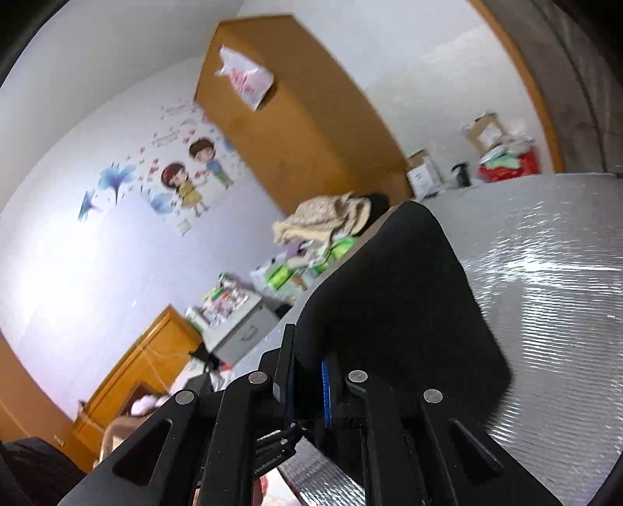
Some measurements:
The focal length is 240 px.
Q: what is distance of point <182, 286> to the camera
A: Estimated at 1.451 m.
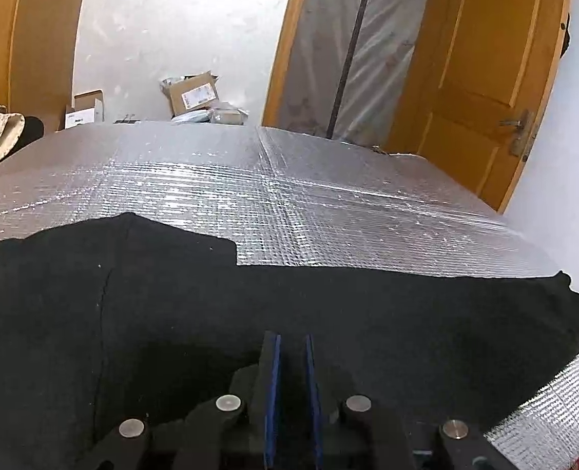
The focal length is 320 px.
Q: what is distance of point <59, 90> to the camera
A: Estimated at 0.988 m.
